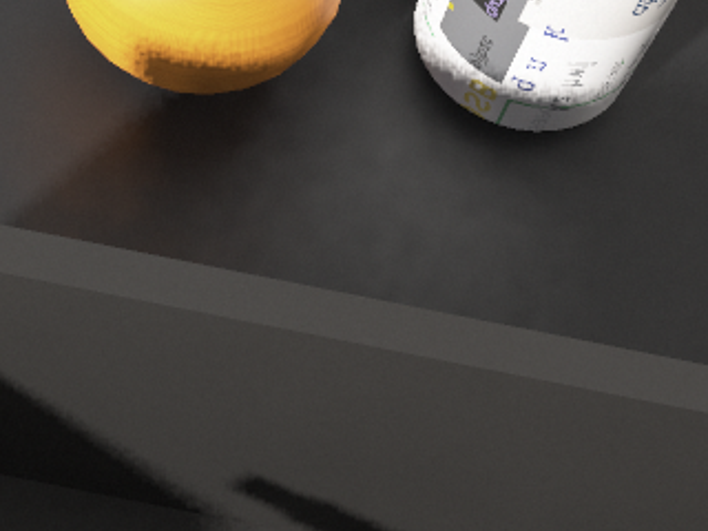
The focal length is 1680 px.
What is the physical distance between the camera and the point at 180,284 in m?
0.323

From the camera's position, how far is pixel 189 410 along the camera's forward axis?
1.201ft

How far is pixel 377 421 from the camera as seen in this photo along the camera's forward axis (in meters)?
0.358

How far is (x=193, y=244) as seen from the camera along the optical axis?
0.462m

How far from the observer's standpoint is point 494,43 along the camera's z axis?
0.463 meters
